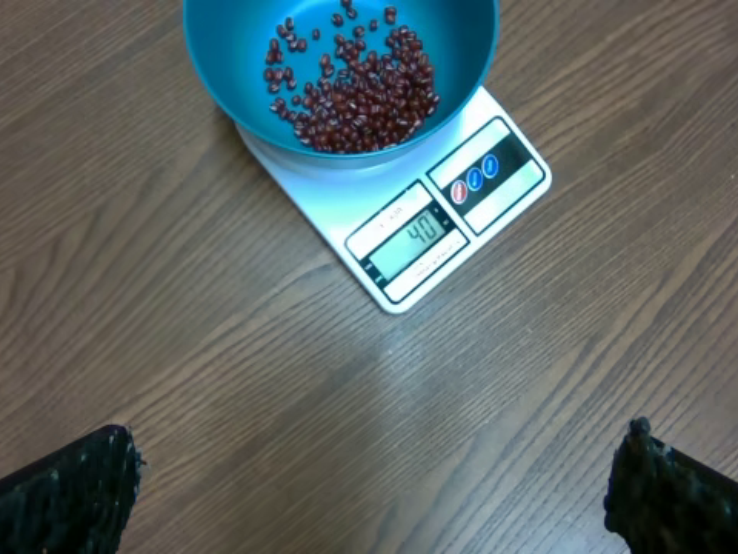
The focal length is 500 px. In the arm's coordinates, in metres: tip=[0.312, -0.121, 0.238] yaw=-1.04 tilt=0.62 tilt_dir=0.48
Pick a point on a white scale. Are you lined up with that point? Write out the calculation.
White scale: pixel (405, 213)
Going straight down, the gripper lands at: (366, 386)
Gap right in the image: about 0.023 m
Gap up in the image: about 0.115 m
Image right, in the arm's axes = (cos(yaw), sin(yaw)) = (cos(-1.04), sin(-1.04)) = (0.506, -0.862)
Image up, in the arm's axes = (-sin(yaw), cos(yaw)) = (0.862, 0.506)
Move = gap right * image right + gap up * image up = 0.023 * (0.506, -0.862) + 0.115 * (0.862, 0.506) = (0.111, 0.038) m
New position = tip + move = (0.312, -0.121) + (0.111, 0.038) = (0.423, -0.083) m
Distance to move = sqrt(0.111^2 + 0.038^2) = 0.117 m
Lined up (within 0.02 m)? 0.117 >= 0.02, so no
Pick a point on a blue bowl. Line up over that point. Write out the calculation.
Blue bowl: pixel (231, 25)
Going straight down, the gripper lands at: (366, 386)
Gap right in the image: about -0.086 m
Gap up in the image: about 0.214 m
Image right, in the arm's axes = (cos(yaw), sin(yaw)) = (cos(-1.04), sin(-1.04)) = (0.506, -0.862)
Image up, in the arm's axes = (-sin(yaw), cos(yaw)) = (0.862, 0.506)
Move = gap right * image right + gap up * image up = -0.086 * (0.506, -0.862) + 0.214 * (0.862, 0.506) = (0.141, 0.182) m
New position = tip + move = (0.312, -0.121) + (0.141, 0.182) = (0.453, 0.061) m
Distance to move = sqrt(0.141^2 + 0.182^2) = 0.230 m
Lined up to begin with (within 0.02 m)? 0.230 >= 0.02, so no
